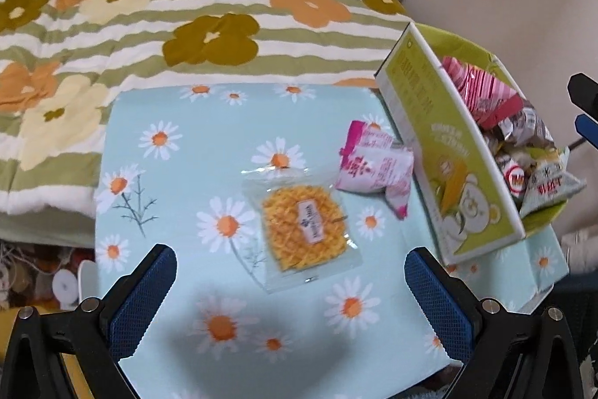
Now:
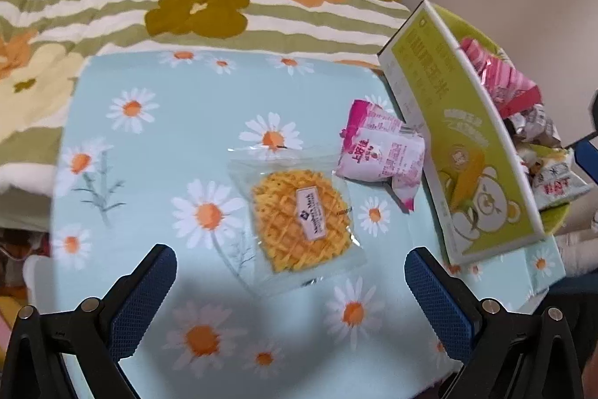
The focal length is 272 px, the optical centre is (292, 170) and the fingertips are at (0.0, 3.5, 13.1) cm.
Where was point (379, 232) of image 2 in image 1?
[375, 236]
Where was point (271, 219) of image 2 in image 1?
[277, 227]
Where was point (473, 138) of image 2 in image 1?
[456, 149]
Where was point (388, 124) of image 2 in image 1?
[381, 141]
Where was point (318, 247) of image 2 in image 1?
[318, 249]
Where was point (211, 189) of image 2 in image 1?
[229, 204]
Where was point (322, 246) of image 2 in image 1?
[321, 248]
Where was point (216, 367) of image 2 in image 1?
[233, 351]
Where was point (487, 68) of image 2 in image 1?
[469, 82]
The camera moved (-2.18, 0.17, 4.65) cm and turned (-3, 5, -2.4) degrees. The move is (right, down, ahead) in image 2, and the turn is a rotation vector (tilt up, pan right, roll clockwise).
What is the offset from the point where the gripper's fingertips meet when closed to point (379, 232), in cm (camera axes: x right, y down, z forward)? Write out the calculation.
In image 1: (375, 236)
Lens distortion: small
Without the rotation = (375, 236) rotated by (3, -5, 2.4) degrees = (346, 223)
Shift in x = 346 − 379 = -33 px
Pixels from centre = 346 − 292 = 54 px
Depth = (focal length × move right − pixels from centre × move ahead) ÷ shift = (272 × (-2.18) − 54 × 4.65) ÷ (-33) = (-592.96 − 251.1) ÷ (-33) = -844.06 ÷ (-33) = 25.6 cm
Right of the camera ≈ 8.7 cm
Down from the camera ≈ 6.2 cm
From the fingertips = (right, down, depth) − fingertips = (8.7, 6.2, 25.6) − (0.0, 3.5, 13.1) = (8.7, 2.7, 12.5) cm
Between the fingers? no
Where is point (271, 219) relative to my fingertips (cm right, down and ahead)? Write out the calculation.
In image 1: (277, 227)
Lens distortion: small
Without the rotation = (277, 227) rotated by (3, -5, 2.4) degrees = (251, 212)
Shift in x = 251 − 271 = -20 px
Pixels from centre = 251 − 292 = -41 px
Depth = (focal length × move right − pixels from centre × move ahead) ÷ shift = (272 × (-2.18) − (-41) × 4.65) ÷ (-20) = (-592.96 − (-190.65)) ÷ (-20) = -402.31 ÷ (-20) = 20.1 cm
Right of the camera = (x − centre x) × depth ÷ focal length = (271 − 292) × 20.1 ÷ 272 = -1.6 cm
Down from the camera = (y − centre y) × depth ÷ focal length = (219 − 170) × 20.1 ÷ 272 = 3.6 cm
From the fingertips = (right, down, depth) − fingertips = (-1.6, 3.6, 20.1) − (0.0, 3.5, 13.1) = (-1.6, 0.1, 7.0) cm
Between the fingers? no
